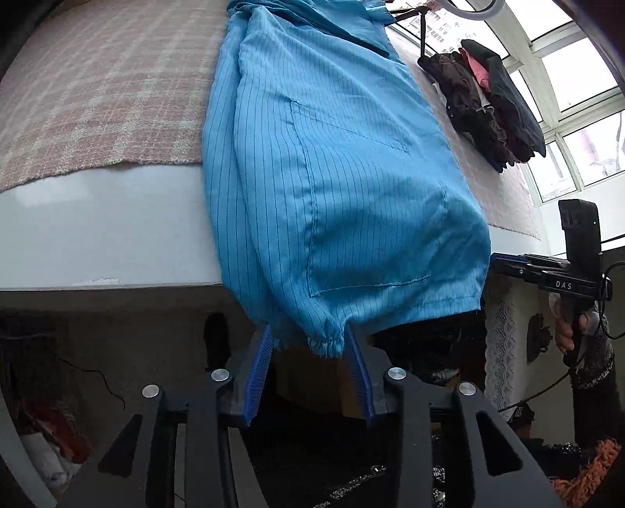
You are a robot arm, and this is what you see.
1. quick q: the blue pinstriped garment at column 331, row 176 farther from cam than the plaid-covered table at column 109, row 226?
Yes.
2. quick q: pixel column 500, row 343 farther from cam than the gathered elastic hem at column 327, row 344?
Yes.
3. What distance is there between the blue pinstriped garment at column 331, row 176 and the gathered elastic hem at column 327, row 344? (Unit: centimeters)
About 11.5 cm.
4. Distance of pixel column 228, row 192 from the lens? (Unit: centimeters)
About 14.3 cm.
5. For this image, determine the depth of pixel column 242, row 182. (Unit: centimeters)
About 14.3 cm.
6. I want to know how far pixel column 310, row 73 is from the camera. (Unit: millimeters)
About 202 mm.
